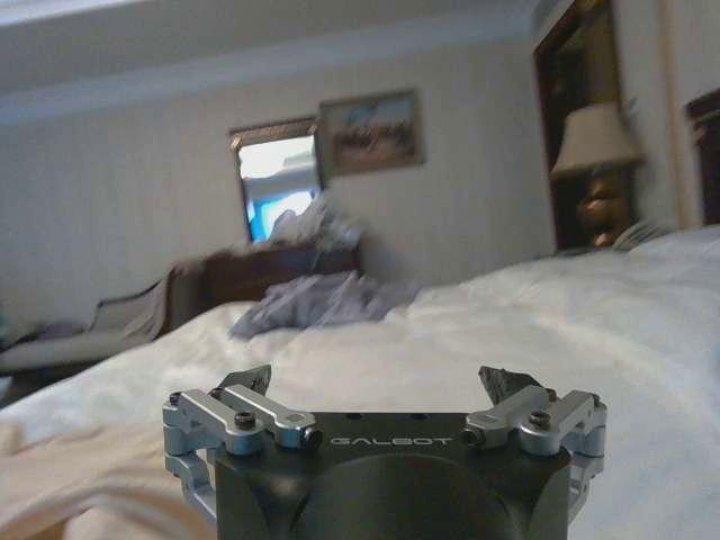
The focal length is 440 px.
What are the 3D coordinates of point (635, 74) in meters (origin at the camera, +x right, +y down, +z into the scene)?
(1.445, -1.021, 2.234)

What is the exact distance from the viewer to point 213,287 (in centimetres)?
330.8

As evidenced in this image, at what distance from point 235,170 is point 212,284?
3.420ft

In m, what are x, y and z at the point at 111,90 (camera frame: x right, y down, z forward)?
(-2.076, -1.572, 3.747)

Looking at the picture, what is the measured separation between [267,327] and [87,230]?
11.333 feet

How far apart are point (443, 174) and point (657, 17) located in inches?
70.31

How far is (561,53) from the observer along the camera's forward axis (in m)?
3.315

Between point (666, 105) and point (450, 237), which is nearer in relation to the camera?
point (666, 105)

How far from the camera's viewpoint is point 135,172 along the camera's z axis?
12.431 ft

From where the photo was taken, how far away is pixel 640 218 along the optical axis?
2.350m

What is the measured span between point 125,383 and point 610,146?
2.305 m

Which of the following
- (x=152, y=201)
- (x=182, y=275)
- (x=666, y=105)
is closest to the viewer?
(x=666, y=105)

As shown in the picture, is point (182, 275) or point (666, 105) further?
point (182, 275)

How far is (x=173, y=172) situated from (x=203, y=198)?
0.339m

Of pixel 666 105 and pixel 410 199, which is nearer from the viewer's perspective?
pixel 666 105

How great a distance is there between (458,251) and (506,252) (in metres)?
0.397

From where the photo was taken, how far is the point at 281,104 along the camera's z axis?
366.9 cm

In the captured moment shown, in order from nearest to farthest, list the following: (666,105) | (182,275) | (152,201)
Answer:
(666,105) < (182,275) < (152,201)

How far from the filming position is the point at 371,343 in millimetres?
873

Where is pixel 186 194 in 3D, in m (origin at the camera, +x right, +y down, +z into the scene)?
(-1.440, -0.682, 3.775)

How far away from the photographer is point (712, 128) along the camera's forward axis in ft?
5.616

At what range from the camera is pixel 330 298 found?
4.092 feet

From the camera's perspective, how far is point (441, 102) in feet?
11.780
